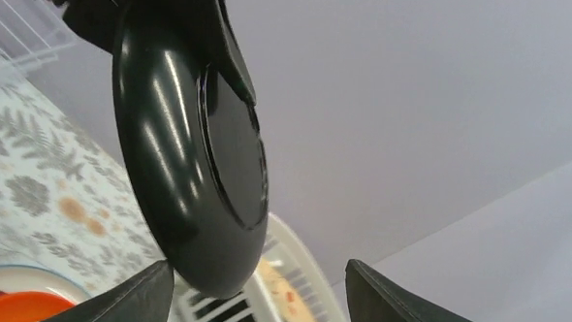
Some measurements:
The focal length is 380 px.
[INFO] L/R of the black plate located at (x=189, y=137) w.r.t. gripper: Left.
[INFO] forward distance from fingertips along the tool axis to the black plate: 3 centimetres.
